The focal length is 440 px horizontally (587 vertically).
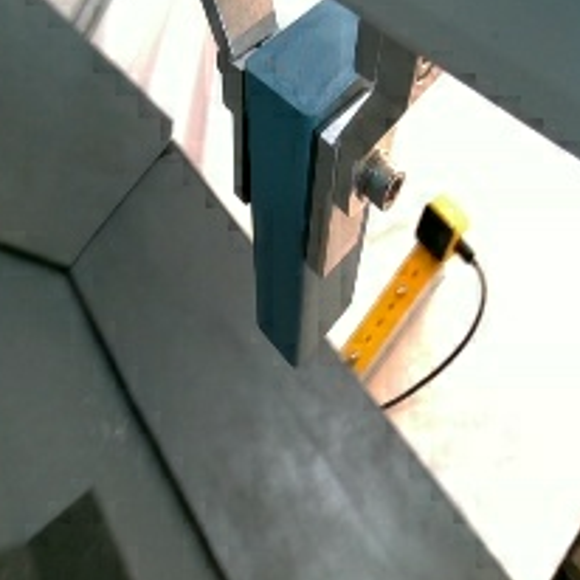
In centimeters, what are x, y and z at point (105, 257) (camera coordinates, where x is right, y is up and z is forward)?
(-21.2, 2.8, 49.4)

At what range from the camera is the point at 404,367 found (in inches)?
22.08

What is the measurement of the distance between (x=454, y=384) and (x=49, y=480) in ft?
1.37

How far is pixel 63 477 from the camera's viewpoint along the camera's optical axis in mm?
297

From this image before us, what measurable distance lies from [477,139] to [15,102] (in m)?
0.54

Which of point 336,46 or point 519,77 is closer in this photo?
point 519,77

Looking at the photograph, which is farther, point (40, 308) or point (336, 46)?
point (40, 308)

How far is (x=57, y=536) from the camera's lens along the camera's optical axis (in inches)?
9.47

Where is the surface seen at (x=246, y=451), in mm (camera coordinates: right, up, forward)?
(-40, -112, 402)

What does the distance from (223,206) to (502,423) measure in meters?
0.38

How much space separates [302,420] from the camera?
0.43 metres

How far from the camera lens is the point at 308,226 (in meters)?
0.13

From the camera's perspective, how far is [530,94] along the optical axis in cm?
6.3

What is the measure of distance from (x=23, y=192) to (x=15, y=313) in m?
0.11

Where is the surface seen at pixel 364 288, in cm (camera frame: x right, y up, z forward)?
(10.1, 0.1, 60.7)

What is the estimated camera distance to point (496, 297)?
0.52 metres

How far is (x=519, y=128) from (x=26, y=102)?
57.3 centimetres

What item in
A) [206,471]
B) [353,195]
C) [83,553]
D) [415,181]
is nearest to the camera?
[353,195]

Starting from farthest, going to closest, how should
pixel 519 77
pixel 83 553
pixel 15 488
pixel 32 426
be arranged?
pixel 32 426 → pixel 15 488 → pixel 83 553 → pixel 519 77

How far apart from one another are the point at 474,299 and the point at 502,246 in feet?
0.19

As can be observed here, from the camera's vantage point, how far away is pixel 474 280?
55.4 centimetres

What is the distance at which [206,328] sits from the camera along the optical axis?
46.7cm

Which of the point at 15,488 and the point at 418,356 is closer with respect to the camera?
the point at 15,488
